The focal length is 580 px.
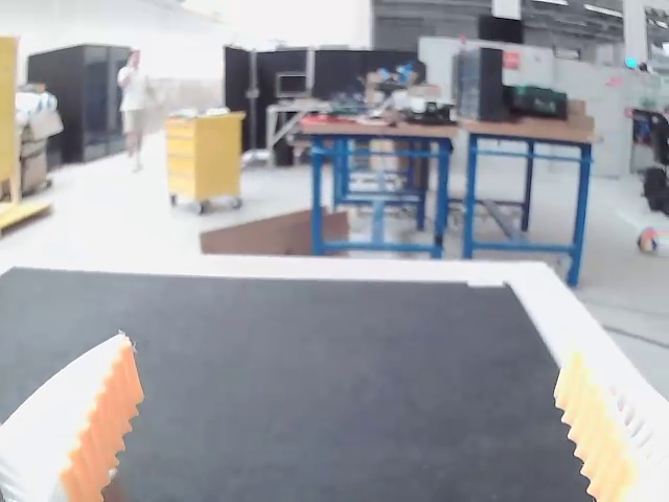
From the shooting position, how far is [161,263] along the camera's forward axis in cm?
111.9

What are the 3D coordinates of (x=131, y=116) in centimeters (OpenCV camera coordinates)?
(-288.5, -201.0, 717.2)

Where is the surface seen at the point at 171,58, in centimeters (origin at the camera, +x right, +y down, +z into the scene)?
(-263.7, -318.3, 805.4)

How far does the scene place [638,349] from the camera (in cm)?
253.2

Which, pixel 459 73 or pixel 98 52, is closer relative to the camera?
pixel 459 73

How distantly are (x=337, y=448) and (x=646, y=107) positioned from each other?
8.622 metres

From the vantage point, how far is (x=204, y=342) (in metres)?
0.757

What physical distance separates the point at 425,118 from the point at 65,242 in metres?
3.008

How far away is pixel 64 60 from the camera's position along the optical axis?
6566mm

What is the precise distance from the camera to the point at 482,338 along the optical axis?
779mm

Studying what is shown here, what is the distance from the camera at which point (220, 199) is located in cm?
563.3

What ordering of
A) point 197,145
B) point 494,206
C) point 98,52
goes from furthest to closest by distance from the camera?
point 98,52, point 197,145, point 494,206

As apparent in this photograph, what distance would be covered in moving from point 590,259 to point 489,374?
12.302ft

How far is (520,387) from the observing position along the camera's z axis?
0.640m

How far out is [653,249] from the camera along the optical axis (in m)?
4.226

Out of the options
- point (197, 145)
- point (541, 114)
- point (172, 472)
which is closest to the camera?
point (172, 472)

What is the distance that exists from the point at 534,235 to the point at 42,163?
5732 mm

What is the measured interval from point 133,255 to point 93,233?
12.318ft

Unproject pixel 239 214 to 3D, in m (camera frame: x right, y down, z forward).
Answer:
(-0.917, -0.436, 5.095)

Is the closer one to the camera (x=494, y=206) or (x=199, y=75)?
(x=494, y=206)

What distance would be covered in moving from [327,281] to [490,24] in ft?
25.147

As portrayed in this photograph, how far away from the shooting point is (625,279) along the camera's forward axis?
11.714ft

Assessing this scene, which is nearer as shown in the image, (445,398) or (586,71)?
(445,398)
